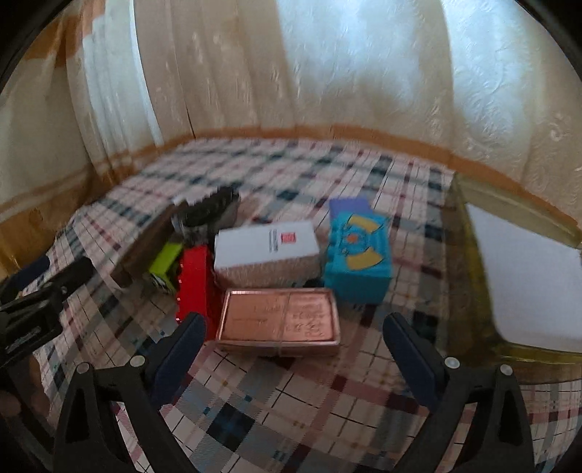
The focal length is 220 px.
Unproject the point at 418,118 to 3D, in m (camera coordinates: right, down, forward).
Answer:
(0.195, -0.208, 0.264)

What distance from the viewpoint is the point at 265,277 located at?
0.163m

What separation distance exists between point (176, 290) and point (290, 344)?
103 millimetres

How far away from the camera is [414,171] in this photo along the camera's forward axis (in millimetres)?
289

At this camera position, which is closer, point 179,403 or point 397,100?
point 179,403

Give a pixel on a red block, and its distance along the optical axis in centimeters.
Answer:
[194,287], 13.4 centimeters

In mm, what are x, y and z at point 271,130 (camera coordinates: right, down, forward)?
(-44, -244, 405)

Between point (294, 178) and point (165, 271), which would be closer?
point (165, 271)

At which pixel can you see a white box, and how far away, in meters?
(265, 243), 0.163 meters

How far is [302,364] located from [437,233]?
0.591ft

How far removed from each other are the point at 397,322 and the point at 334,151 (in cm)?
32.3

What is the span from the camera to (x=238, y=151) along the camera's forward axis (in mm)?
395

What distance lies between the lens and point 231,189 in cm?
20.5

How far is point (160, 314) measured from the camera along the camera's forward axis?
0.152 metres

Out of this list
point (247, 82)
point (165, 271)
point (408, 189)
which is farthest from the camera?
point (247, 82)

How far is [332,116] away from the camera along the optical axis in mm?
351

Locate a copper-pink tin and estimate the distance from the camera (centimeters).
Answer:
[278, 321], 12.8 centimeters

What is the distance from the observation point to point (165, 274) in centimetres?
14.5

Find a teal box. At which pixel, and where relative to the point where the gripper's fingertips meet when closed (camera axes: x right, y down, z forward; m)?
(358, 254), offset (0.041, -0.034, 0.012)

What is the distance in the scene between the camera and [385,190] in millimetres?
253

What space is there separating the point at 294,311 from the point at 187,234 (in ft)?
0.351
